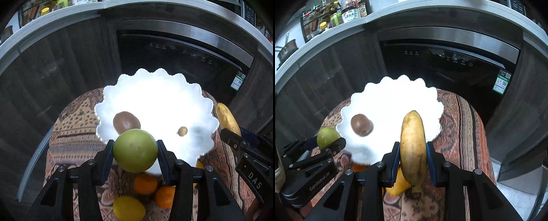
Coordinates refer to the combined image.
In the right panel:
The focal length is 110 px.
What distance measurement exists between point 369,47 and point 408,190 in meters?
0.627

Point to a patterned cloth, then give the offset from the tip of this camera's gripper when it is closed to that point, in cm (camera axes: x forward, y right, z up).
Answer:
(462, 129), offset (13.0, 13.2, 0.4)

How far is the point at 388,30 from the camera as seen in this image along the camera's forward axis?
340 mm

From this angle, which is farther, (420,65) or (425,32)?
(420,65)

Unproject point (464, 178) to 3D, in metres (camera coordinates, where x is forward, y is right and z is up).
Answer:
(0.061, 0.037, -0.045)

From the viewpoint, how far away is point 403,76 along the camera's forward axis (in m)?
0.324

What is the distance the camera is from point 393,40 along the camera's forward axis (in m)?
0.379

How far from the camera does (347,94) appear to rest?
469mm

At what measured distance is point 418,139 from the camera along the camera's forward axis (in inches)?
4.26

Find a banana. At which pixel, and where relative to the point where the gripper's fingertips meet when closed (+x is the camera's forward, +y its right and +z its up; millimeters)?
(412, 151), offset (-30, -1, 3)

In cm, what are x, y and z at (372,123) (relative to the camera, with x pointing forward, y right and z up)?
(30.1, -12.2, -1.8)

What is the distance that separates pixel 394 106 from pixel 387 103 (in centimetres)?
3.0

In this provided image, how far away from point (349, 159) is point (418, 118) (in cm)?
24.7

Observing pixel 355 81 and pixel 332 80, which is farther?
pixel 355 81

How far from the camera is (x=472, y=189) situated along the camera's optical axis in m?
0.051

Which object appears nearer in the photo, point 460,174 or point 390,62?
point 460,174

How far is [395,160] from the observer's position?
8.5 cm

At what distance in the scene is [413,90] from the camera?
31.7 cm

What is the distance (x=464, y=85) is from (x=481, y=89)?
0.070 m

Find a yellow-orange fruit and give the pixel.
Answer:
(397, 186)
